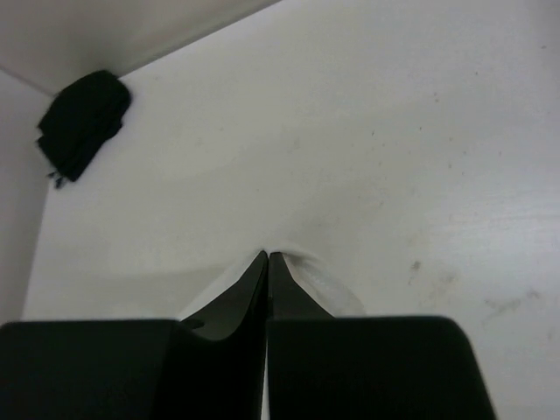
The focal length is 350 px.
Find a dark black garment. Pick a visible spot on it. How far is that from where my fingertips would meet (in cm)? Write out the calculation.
Where the fingertips would meet: pixel (269, 257), depth: about 14.9 cm
Dark black garment: pixel (84, 114), depth: about 66.2 cm
Forward = object depth - fingertip depth = 66.2 - 14.9 = 51.3 cm
Right of the fingertips: about -37.8 cm
Down from the fingertips: about -21.1 cm
Straight-line distance = sqrt(forward^2 + right^2 + down^2) = sqrt(51.3^2 + (-37.8)^2 + (-21.1)^2) = 67.1 cm
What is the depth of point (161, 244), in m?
0.517
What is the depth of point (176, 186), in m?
0.532
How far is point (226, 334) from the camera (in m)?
0.066
